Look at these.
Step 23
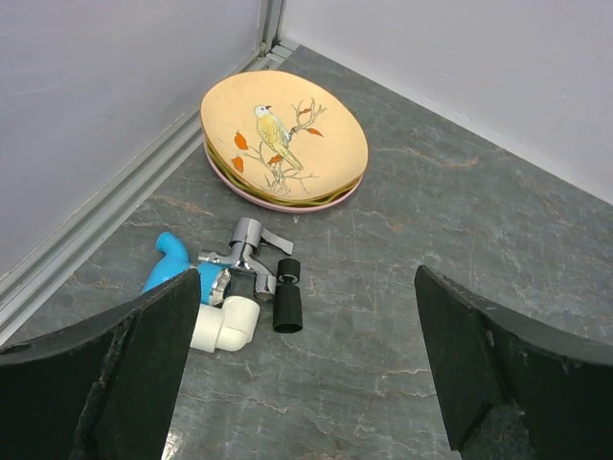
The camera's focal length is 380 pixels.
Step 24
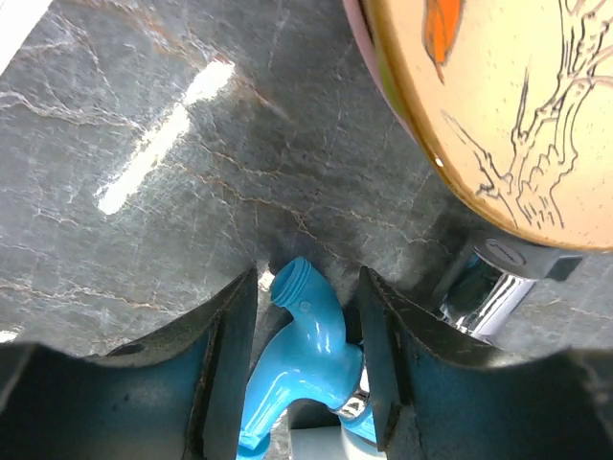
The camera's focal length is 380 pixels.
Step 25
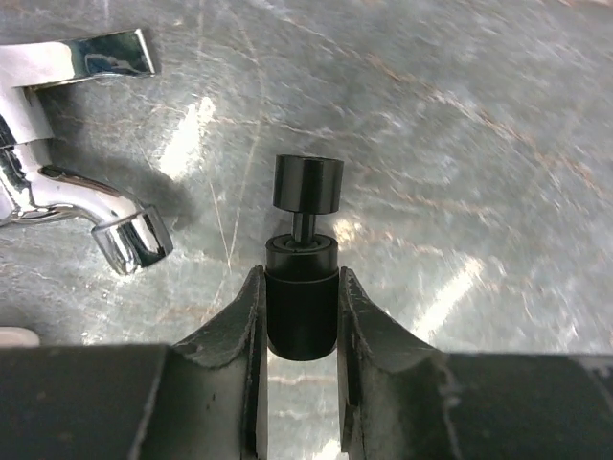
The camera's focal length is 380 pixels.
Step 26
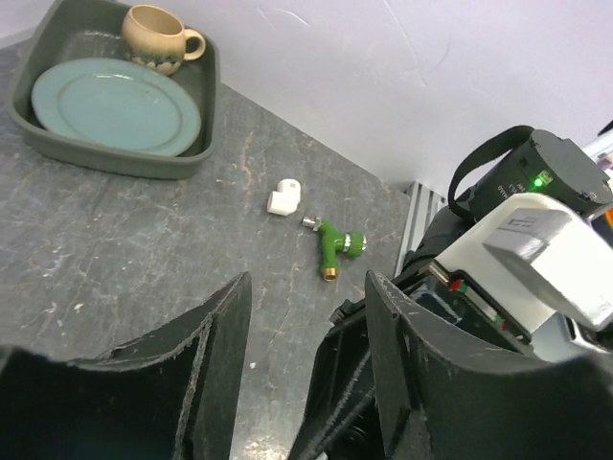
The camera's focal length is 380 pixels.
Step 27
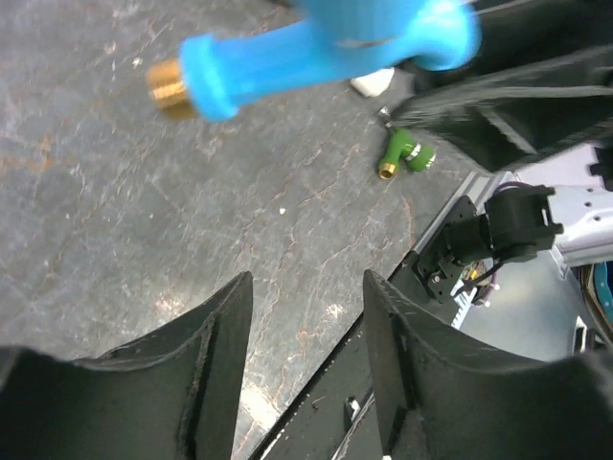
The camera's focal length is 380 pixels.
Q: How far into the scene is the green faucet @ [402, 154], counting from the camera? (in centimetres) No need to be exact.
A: 54 centimeters
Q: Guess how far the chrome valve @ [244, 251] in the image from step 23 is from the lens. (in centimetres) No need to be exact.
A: 37 centimeters
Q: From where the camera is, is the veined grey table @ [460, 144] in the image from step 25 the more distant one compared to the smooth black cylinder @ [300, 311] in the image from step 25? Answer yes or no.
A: Yes
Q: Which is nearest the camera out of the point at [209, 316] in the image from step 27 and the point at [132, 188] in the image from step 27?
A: The point at [209, 316] in the image from step 27
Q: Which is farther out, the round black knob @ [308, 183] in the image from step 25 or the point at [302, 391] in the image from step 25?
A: The point at [302, 391] in the image from step 25
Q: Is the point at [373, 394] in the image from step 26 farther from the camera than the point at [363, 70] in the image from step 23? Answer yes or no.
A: No
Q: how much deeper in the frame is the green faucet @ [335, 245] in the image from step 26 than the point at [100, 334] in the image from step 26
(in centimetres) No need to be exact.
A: 18 centimeters
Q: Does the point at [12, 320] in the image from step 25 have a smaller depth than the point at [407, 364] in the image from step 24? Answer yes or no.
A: No
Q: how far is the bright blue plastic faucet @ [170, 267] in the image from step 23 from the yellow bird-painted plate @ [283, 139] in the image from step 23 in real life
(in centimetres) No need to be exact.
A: 20 centimeters
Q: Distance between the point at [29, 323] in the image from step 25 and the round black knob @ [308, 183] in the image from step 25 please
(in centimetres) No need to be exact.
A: 14 centimeters
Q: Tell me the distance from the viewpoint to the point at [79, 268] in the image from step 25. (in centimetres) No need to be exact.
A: 16 centimeters
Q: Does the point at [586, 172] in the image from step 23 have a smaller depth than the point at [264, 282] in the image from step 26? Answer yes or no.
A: No
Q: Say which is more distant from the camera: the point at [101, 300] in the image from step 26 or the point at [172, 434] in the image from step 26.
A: The point at [101, 300] in the image from step 26
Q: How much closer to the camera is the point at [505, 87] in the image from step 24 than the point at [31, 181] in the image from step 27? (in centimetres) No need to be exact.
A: 19 centimeters
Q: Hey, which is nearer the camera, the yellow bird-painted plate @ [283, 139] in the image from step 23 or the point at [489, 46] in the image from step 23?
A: The yellow bird-painted plate @ [283, 139] in the image from step 23
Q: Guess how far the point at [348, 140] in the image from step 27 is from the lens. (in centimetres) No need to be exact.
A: 50 centimeters
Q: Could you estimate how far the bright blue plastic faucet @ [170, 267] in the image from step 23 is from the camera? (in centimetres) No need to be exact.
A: 34 centimeters
